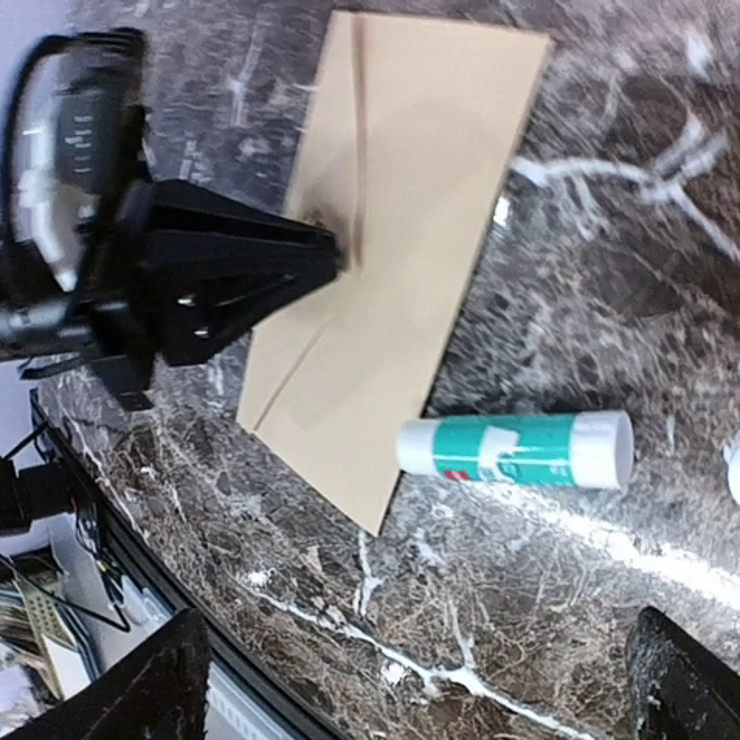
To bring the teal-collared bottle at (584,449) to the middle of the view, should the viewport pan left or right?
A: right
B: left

A

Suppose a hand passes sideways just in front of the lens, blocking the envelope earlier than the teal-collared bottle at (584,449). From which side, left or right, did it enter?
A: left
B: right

A

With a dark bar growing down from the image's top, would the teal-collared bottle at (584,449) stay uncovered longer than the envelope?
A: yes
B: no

A

